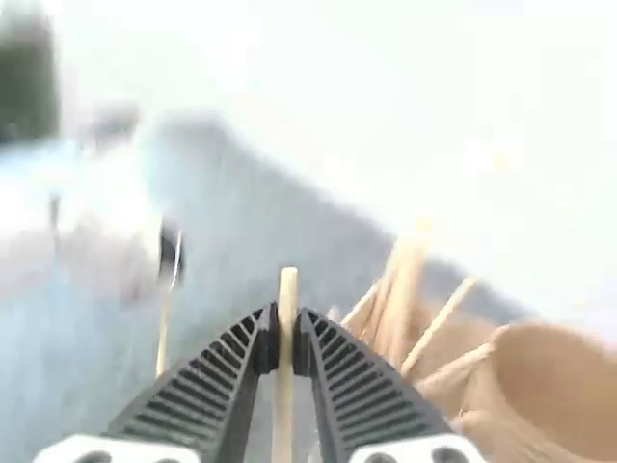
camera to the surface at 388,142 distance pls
55.4 centimeters.
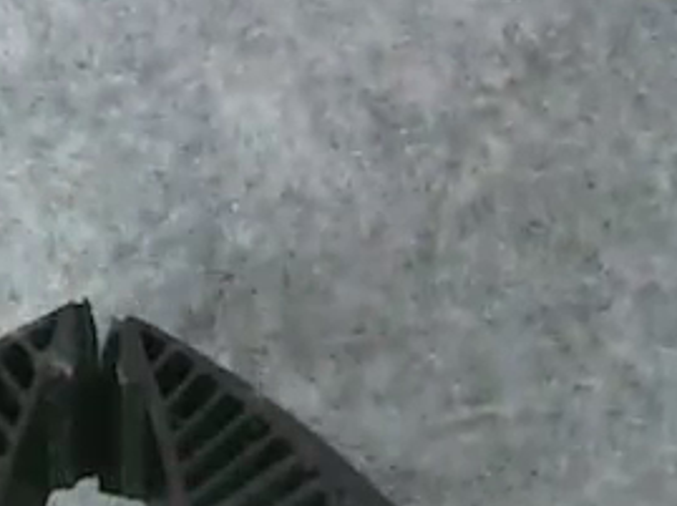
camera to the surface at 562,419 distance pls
14.4 centimeters.
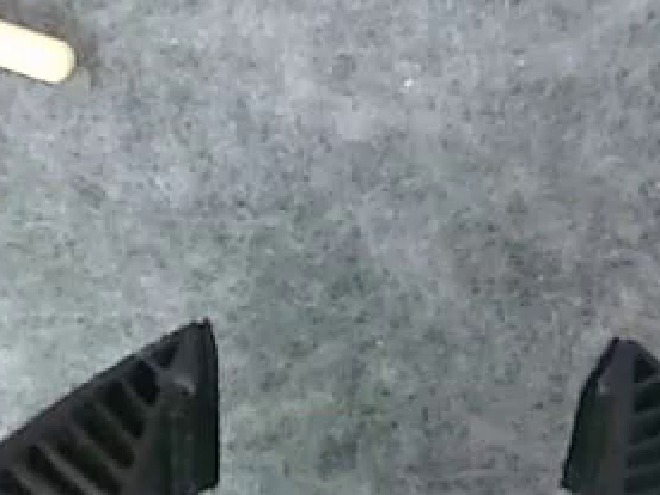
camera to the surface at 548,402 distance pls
14.3 centimeters.
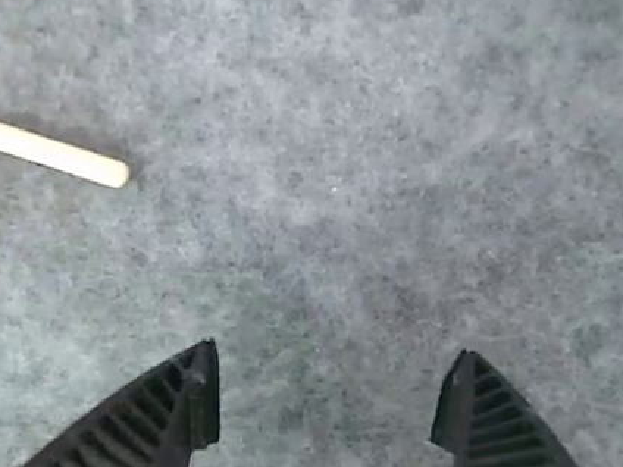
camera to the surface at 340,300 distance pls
14.2 centimeters.
